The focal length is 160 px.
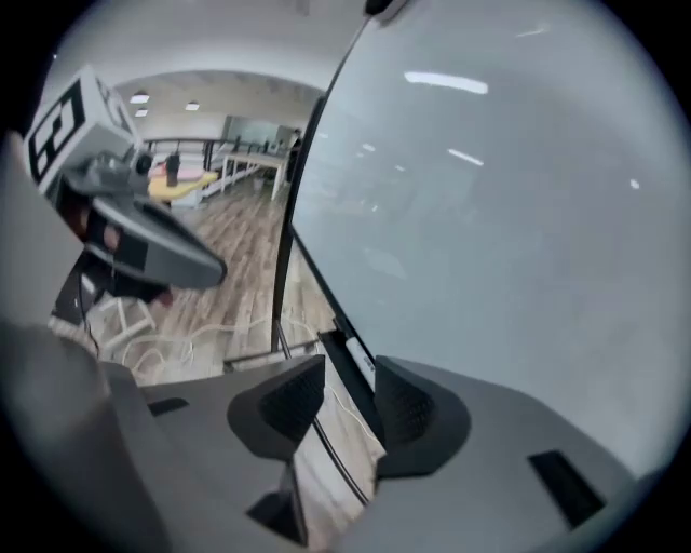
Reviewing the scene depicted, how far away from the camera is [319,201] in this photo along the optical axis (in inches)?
11.11

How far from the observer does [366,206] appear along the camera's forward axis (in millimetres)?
185

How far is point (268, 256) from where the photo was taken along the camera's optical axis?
5.316 ft

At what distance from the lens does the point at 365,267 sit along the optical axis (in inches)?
7.66

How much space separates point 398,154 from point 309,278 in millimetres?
1563

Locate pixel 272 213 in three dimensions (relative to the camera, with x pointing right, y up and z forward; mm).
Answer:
(-1269, 1034, 2458)

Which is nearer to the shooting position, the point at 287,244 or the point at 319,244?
the point at 319,244

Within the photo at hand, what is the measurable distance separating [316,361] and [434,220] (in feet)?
0.454

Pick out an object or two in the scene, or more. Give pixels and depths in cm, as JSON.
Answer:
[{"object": "marker", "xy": [360, 350], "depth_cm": 20.2}]

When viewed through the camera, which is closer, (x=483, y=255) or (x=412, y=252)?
(x=483, y=255)

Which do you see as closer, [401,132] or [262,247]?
[401,132]

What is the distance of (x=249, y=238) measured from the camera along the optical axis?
1737 millimetres

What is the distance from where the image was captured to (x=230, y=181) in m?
2.846

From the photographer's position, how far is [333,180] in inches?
9.46

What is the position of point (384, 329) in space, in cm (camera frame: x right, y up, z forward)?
(3.9, -6.0, 17.5)

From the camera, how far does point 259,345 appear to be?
920 mm

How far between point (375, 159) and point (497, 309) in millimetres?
190

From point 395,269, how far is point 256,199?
343.6 cm
